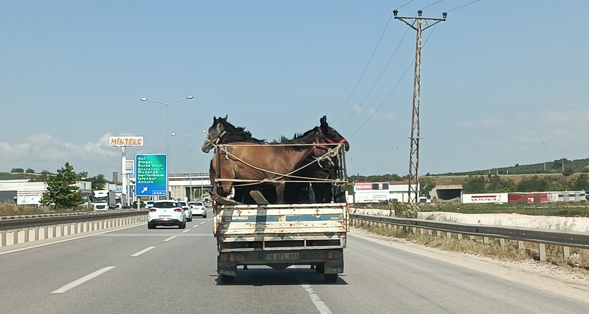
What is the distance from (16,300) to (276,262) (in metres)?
3.90

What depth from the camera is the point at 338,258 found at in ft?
34.7

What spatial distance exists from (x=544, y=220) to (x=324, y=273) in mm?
35934

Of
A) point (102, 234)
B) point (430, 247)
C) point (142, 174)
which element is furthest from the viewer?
point (142, 174)

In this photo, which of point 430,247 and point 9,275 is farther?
point 430,247

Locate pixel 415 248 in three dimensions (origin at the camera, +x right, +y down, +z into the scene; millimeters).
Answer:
(4066, 3056, 21172)

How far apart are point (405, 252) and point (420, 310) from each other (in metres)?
10.7

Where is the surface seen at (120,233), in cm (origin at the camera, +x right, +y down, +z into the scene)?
(-817, 359, 2958)

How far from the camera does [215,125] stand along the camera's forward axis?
11.2m

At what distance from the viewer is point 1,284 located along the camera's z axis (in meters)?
10.8

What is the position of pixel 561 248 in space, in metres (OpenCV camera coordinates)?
(6.42, 2.19, 15.19)

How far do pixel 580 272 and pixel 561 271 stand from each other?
1.51ft

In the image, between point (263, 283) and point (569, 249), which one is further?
point (569, 249)

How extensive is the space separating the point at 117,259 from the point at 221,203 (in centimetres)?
637

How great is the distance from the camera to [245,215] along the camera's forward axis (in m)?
10.1

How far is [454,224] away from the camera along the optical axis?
20312mm

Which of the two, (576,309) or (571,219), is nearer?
(576,309)

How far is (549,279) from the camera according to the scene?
12.2 meters

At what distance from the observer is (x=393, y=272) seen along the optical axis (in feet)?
42.2

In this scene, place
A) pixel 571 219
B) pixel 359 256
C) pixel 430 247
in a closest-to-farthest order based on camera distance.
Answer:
pixel 359 256 < pixel 430 247 < pixel 571 219

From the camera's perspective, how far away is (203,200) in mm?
59719

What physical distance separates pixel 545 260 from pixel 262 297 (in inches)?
324

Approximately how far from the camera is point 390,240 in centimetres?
2567
